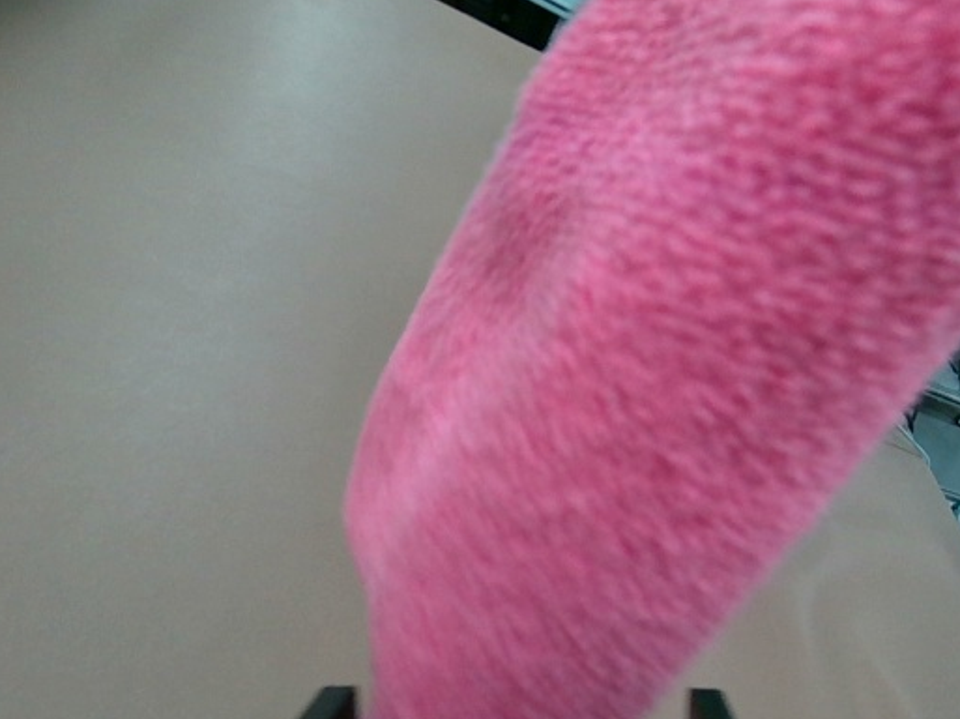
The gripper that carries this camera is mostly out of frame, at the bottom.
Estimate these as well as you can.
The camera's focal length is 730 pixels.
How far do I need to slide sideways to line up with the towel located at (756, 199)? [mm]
36 millimeters right
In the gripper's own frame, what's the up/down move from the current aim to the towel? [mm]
100 millimeters up
